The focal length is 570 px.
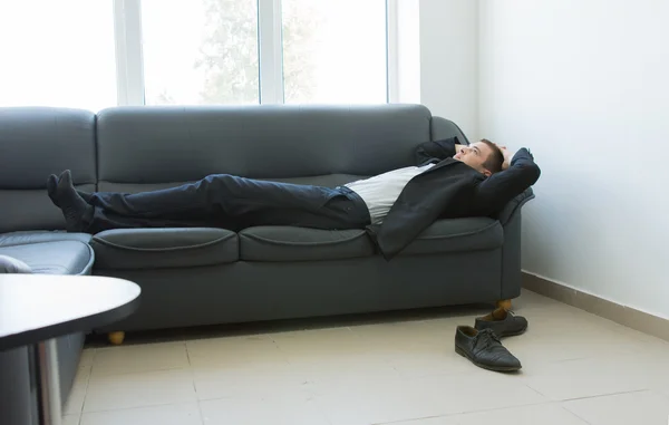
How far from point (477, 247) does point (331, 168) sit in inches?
32.8

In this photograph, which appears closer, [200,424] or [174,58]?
[200,424]

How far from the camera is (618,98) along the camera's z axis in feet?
7.40

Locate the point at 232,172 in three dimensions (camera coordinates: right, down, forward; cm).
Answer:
(-48, -19, 267)

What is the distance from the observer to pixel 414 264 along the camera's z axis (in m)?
2.32

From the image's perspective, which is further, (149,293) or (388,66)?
(388,66)

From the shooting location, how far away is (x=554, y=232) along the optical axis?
2.71 m

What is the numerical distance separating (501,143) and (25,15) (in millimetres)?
2683

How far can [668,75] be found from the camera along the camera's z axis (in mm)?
2014

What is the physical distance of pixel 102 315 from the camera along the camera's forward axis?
0.52m

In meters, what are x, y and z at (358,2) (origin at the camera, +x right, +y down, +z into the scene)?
(0.15, -1.32, 3.59)

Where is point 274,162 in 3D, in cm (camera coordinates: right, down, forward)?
(-28, -24, 272)

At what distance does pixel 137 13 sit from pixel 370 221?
1905 mm

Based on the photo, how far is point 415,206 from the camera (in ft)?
7.54

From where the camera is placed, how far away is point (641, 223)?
2172 millimetres

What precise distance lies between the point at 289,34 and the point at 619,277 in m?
2.27

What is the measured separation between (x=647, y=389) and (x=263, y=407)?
108 centimetres

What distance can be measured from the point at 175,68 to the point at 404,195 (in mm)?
1689

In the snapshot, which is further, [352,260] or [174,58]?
[174,58]

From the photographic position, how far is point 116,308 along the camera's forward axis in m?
0.54

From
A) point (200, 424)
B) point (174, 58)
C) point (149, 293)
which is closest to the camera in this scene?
point (200, 424)

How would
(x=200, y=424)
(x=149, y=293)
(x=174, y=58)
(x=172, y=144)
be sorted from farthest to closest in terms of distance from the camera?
(x=174, y=58) → (x=172, y=144) → (x=149, y=293) → (x=200, y=424)

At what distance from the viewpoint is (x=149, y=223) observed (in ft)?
7.36
